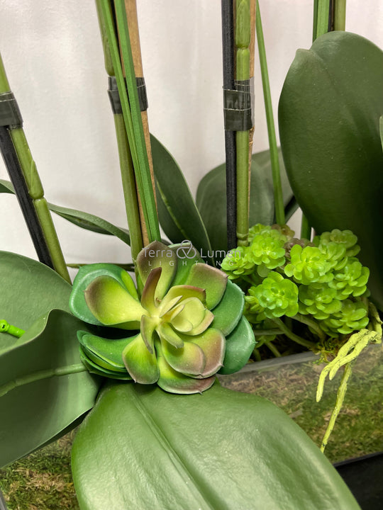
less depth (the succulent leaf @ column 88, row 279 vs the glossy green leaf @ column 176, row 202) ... succulent leaf
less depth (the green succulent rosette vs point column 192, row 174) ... green succulent rosette
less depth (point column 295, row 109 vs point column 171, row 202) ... point column 295, row 109
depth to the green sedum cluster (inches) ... 16.8
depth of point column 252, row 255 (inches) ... 17.2
